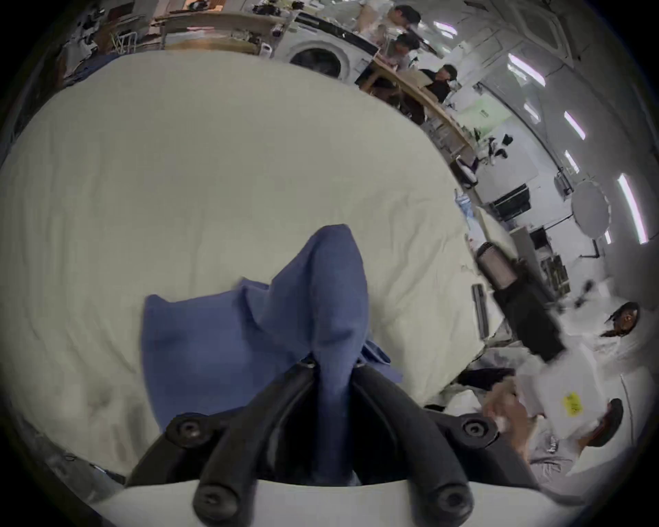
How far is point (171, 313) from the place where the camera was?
129mm

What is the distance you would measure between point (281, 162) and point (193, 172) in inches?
4.99

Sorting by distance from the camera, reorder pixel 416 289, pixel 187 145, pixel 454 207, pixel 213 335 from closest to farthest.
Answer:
1. pixel 213 335
2. pixel 187 145
3. pixel 416 289
4. pixel 454 207

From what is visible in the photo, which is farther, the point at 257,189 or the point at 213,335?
the point at 257,189

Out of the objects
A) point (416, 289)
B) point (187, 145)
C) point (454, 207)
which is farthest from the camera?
point (454, 207)

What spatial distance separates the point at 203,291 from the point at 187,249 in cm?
4.5

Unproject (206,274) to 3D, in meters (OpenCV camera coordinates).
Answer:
(-0.118, 0.010, 0.163)

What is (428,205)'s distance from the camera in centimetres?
45.3

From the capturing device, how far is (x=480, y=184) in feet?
11.06

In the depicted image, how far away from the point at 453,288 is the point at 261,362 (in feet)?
1.35

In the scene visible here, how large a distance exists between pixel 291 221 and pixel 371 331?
6.68 inches

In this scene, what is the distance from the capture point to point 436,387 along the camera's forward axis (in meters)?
0.27

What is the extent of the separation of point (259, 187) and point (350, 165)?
0.636 feet

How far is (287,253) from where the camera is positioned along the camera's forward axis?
0.703ft

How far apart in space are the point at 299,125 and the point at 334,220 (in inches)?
8.87

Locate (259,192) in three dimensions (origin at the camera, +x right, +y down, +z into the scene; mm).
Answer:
(-87, -88, 222)

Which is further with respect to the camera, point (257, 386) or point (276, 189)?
point (276, 189)

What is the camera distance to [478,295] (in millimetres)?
446

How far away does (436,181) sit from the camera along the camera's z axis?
585 mm

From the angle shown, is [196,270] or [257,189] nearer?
[196,270]

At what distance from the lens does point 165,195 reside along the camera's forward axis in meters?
0.16

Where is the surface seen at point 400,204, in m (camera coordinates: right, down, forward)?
(0.146, -0.124, 0.377)

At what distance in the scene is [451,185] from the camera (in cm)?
69.4
